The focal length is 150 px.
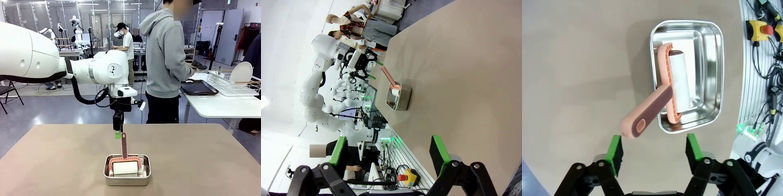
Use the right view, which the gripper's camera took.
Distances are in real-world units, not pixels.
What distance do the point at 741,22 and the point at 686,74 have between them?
0.705ft

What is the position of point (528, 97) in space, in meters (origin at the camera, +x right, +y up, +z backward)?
(-0.243, 0.006, -0.219)

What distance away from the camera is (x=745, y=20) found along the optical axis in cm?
43.0

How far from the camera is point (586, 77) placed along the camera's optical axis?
0.790 feet

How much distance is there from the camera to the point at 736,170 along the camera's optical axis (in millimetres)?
86

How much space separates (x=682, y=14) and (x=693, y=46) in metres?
0.06

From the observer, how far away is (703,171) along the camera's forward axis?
8.8 cm

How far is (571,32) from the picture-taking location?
0.680 feet

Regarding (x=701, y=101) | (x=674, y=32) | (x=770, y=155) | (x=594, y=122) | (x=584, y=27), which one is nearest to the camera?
(x=584, y=27)

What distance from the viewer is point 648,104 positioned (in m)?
0.19

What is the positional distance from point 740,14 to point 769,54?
42.0cm

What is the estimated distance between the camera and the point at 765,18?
0.43 meters

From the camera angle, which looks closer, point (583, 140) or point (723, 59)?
point (723, 59)

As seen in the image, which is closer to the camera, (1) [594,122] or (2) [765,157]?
(1) [594,122]

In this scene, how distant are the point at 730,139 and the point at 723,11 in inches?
13.67

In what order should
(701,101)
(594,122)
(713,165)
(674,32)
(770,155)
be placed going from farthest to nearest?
(770,155) > (701,101) > (594,122) > (674,32) > (713,165)

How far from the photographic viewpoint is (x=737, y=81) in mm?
325

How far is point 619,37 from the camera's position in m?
0.23

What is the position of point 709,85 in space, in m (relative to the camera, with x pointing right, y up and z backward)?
(0.115, 0.029, -0.284)

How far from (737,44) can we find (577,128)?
39.4cm

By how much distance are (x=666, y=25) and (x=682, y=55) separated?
0.05m

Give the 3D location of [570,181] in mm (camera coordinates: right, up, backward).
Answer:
(-54, -54, -77)

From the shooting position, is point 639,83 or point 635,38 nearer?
point 635,38
